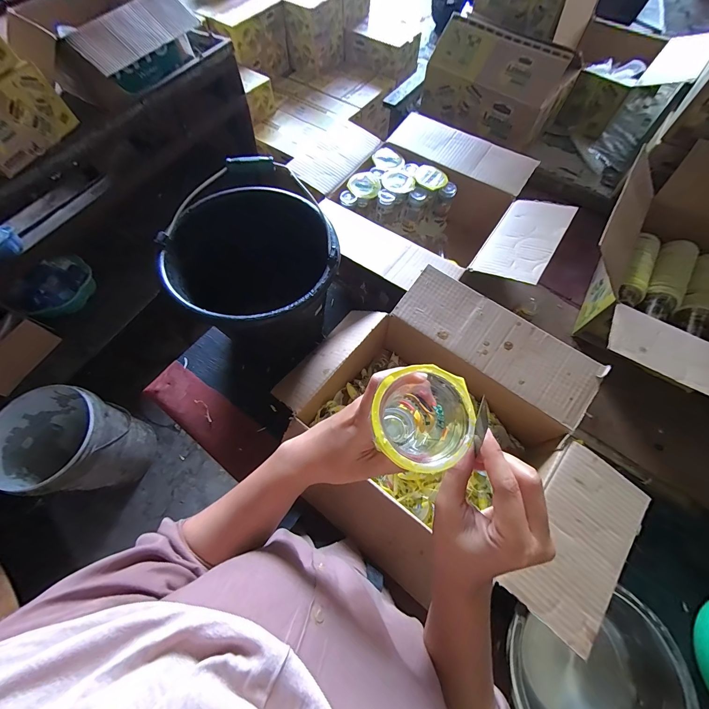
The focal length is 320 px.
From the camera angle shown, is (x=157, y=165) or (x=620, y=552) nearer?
(x=620, y=552)

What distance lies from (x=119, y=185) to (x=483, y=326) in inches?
48.38

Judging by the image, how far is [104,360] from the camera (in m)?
1.185

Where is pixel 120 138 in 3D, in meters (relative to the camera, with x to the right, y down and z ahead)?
(-0.734, -0.677, 0.988)

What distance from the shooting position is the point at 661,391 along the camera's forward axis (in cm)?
59.6

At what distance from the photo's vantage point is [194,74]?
98.5cm

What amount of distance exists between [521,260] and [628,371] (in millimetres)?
303

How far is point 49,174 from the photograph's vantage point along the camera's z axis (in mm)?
822

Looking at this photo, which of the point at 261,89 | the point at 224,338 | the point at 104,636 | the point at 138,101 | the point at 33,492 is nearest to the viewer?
the point at 104,636

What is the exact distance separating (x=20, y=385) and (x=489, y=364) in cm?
138.4

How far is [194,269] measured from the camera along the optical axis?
569 mm

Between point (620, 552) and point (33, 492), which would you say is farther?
point (33, 492)

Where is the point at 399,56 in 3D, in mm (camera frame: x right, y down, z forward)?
(237, -1578, 1674)

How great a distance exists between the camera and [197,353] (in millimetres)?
666

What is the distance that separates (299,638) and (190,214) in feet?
1.863

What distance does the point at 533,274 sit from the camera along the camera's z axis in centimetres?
55.7

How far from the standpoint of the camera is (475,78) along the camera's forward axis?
832 millimetres

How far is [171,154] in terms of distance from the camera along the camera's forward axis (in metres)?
1.090

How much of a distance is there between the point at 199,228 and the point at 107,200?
2.501 feet

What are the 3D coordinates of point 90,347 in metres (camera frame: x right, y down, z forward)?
(-0.963, -0.025, 1.150)

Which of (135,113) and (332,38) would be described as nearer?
(135,113)

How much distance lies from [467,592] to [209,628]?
0.570ft

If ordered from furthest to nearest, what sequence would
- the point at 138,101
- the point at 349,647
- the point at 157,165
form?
the point at 157,165 > the point at 138,101 > the point at 349,647
